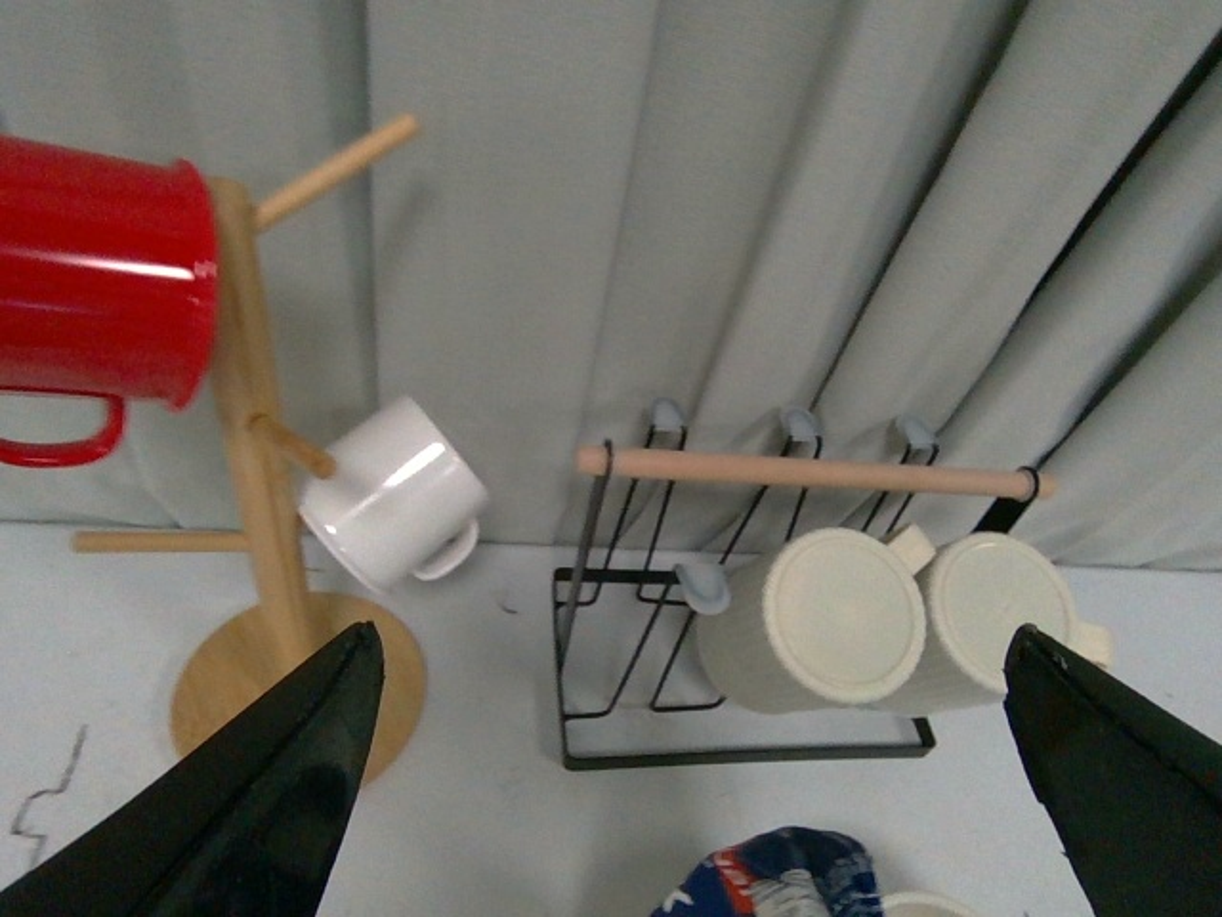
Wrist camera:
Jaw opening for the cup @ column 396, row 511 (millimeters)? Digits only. 65
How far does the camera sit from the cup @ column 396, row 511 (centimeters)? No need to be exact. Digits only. 32
